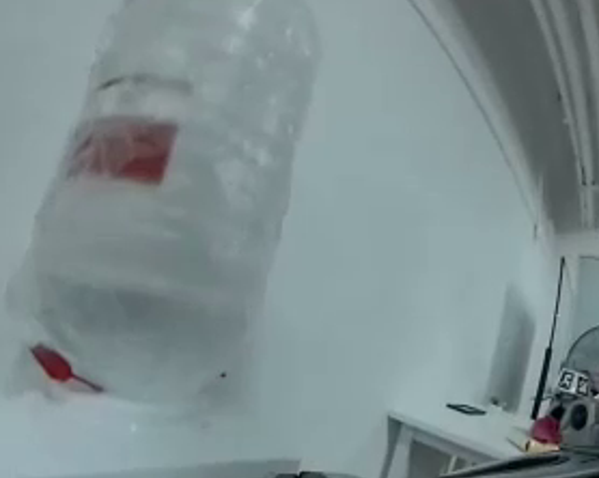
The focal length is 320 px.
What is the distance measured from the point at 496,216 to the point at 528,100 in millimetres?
1184

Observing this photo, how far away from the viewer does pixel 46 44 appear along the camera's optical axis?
396 mm

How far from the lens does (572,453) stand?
0.14 metres

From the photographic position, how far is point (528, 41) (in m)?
1.78

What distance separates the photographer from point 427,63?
3.851 feet

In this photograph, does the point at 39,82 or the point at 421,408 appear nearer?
the point at 39,82

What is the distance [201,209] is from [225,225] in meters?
0.03

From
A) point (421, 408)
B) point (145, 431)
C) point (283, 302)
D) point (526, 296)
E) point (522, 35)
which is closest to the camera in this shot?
point (145, 431)

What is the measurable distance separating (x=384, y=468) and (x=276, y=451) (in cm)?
55.7

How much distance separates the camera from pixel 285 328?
67.6cm

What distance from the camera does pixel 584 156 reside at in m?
2.24

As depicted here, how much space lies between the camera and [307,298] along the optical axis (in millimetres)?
723

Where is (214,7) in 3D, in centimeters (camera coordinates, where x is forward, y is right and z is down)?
(29.4, -8.2, -23.1)

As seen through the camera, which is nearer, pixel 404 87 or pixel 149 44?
pixel 149 44

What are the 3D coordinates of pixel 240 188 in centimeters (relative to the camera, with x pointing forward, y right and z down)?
(31.9, -5.7, -5.0)

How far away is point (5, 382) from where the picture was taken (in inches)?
9.27

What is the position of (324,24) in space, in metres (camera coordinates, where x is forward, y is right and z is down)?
(0.803, 0.062, -0.562)

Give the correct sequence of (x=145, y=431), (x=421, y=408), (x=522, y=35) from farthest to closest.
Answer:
(x=522, y=35), (x=421, y=408), (x=145, y=431)

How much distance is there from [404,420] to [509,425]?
523 millimetres

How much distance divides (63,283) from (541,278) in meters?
3.52

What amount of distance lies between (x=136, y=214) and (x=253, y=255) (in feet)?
0.41

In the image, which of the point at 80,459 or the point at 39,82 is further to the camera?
the point at 39,82

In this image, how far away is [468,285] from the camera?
4.548 ft
